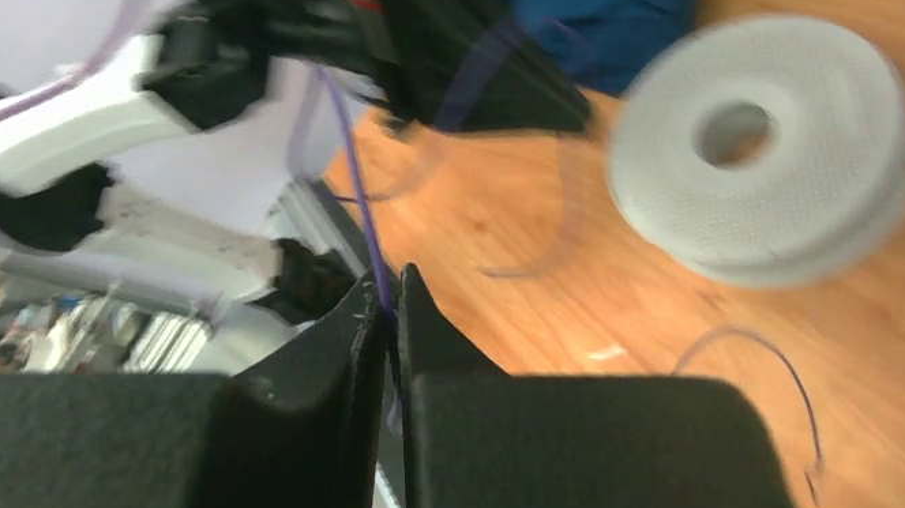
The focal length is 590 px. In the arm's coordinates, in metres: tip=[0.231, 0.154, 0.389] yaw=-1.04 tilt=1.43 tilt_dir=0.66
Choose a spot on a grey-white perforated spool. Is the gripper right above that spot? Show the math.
Grey-white perforated spool: pixel (761, 160)
Spot straight below the gripper: (773, 432)
Error right in the picture ≈ 0.054 m, after correcting for the viewing angle (in raw pixels, the point is left of the landing spot)
Error up in the picture ≈ 0.170 m
Picture right, in the arm's axes = (cos(yaw), sin(yaw)) = (cos(-1.04), sin(-1.04)) = (0.506, -0.862)
Picture up, in the arm's axes = (-sin(yaw), cos(yaw)) = (0.862, 0.506)
Move = error right * picture right + error up * picture up = 0.054 * (0.506, -0.862) + 0.170 * (0.862, 0.506) = (0.174, 0.039) m
Goal = tip + move = (0.231, 0.154) + (0.174, 0.039) = (0.405, 0.193) m
Distance to move = sqrt(0.174^2 + 0.039^2) = 0.178 m
Lined up (within 0.02 m)? 0.178 >= 0.02, so no
